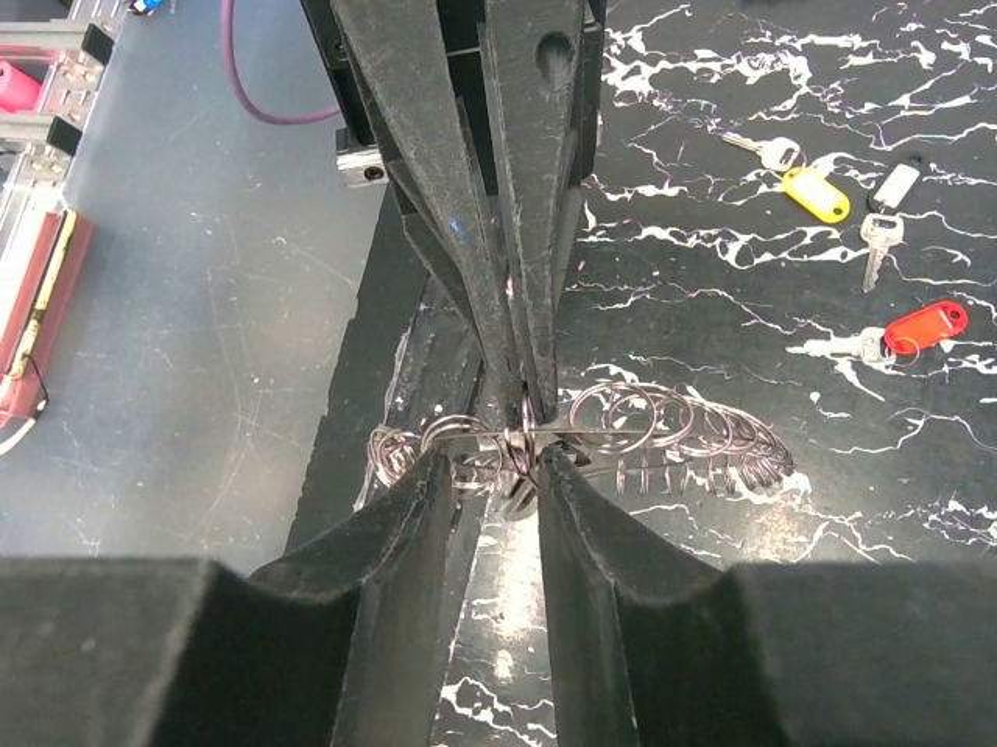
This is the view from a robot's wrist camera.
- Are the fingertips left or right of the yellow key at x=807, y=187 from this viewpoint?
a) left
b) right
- a) left
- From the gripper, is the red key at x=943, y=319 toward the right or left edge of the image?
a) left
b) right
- b) right
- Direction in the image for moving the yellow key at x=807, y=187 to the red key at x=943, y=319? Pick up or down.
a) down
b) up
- a) down
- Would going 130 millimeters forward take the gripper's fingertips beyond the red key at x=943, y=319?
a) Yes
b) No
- b) No
